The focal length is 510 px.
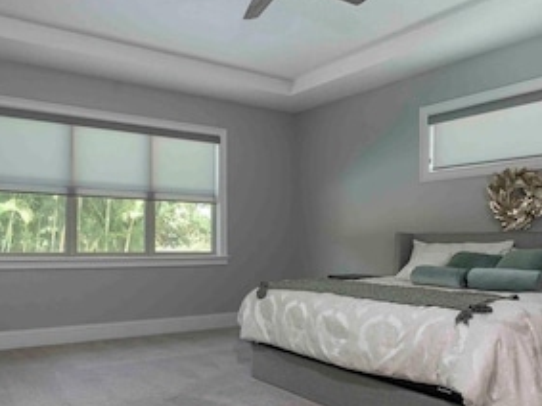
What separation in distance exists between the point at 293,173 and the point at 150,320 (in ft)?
8.82

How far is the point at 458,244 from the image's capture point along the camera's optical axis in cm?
462

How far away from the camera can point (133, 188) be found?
540cm

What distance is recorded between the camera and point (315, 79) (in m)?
5.73

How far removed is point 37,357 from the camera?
411 cm

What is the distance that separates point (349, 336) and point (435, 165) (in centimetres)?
281

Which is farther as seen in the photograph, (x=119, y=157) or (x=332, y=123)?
(x=332, y=123)

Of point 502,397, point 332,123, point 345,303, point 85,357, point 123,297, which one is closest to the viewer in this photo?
point 502,397

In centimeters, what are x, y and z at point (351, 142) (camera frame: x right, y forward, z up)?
(87, 602, 66)

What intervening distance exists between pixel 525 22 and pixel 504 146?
1006mm

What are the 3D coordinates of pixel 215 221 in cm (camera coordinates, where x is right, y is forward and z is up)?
(-70, 608, -24)

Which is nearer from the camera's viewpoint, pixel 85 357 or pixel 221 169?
pixel 85 357

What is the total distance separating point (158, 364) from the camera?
13.0ft

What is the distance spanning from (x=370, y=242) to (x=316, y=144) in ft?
4.82

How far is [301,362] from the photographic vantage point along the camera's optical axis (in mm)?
3262

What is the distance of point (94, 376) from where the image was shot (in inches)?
141

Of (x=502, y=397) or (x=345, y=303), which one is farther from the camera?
(x=345, y=303)

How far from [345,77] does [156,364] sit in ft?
11.1

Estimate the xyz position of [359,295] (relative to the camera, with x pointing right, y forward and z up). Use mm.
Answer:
(498, 3055, -558)

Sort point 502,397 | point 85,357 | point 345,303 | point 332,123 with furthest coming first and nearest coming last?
point 332,123, point 85,357, point 345,303, point 502,397

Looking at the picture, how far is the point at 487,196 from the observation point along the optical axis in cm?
469

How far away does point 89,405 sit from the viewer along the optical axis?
2946 mm

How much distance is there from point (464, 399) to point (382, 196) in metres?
3.50
